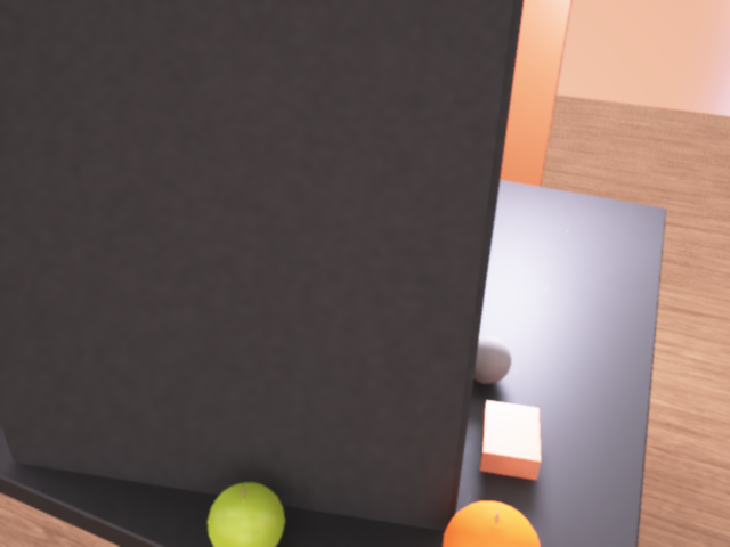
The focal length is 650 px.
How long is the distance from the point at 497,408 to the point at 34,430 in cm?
47.2

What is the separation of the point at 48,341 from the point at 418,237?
0.34 m

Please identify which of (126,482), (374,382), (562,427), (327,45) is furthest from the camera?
(562,427)

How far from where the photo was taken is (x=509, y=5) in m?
0.37

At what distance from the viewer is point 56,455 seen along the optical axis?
2.133 ft

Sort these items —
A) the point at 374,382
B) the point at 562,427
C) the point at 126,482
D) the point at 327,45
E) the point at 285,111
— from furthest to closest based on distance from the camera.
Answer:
the point at 562,427 → the point at 126,482 → the point at 374,382 → the point at 285,111 → the point at 327,45

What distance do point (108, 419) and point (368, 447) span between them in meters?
0.25

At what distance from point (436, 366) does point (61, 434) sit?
1.245 feet

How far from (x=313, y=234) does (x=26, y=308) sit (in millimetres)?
271

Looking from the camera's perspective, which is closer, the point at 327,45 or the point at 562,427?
the point at 327,45

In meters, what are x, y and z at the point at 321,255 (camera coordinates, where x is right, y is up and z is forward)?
(-0.032, 0.013, 0.480)

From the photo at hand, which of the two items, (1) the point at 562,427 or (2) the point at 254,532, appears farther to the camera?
(1) the point at 562,427

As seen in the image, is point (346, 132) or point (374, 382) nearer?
point (346, 132)

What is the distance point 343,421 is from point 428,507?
4.74 inches

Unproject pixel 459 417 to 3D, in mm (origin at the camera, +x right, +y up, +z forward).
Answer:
(77, -118, 535)

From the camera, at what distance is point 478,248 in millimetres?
455

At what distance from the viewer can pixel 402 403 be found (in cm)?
53.8

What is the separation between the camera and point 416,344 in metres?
0.51

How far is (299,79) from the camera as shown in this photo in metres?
0.42

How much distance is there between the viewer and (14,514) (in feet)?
5.01

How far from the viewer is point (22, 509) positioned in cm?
154.0

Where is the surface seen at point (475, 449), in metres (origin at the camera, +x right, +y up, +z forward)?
(0.117, -0.187, 0.696)

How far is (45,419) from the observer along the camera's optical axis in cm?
62.6
